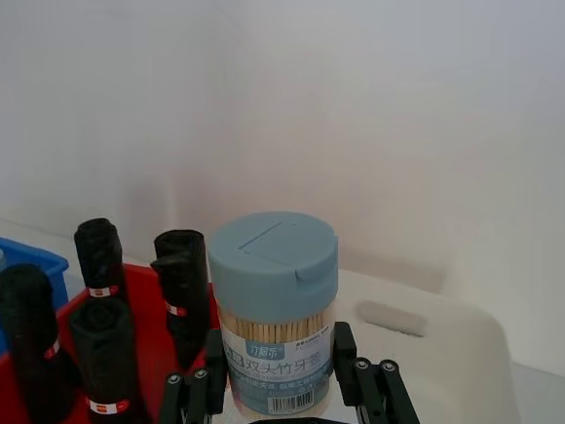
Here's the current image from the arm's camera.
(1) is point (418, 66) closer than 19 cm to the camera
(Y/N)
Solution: N.
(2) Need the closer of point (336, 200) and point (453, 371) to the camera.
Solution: Looks like point (453, 371).
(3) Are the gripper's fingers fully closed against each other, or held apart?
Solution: Held apart, partly open
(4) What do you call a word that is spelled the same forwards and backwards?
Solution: It is called a palindrome.
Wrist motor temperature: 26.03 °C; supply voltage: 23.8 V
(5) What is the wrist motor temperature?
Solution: 26.03 °C
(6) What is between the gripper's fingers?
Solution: A container of toothpicks
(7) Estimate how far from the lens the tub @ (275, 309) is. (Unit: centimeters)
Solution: Roughly 11.7 cm.
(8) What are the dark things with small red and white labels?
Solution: They are black, rolled-up bundles.
